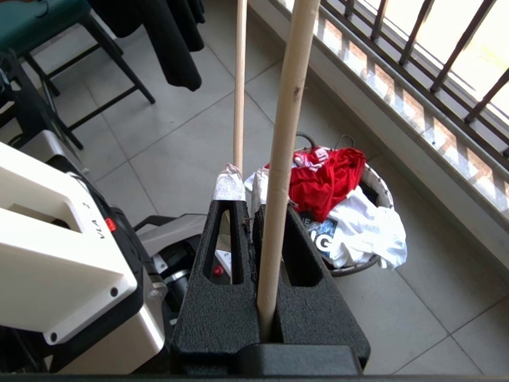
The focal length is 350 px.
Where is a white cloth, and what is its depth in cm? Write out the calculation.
Pixel: (368, 234)
Opposite edges: (332, 209), (394, 267)
Size in the image = √((394 - 332)² + (267 - 209)²) = 85 px
Real size ≈ 20.0 cm
Distance = focal length × real size / size in the image = 350 × 20.0 / 85 = 82.4 cm
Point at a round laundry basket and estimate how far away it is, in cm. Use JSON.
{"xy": [371, 181], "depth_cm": 93.8}
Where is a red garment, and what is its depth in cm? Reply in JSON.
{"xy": [321, 186], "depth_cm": 85.2}
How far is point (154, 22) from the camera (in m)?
0.745
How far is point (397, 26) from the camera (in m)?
1.015
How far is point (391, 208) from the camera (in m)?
0.875
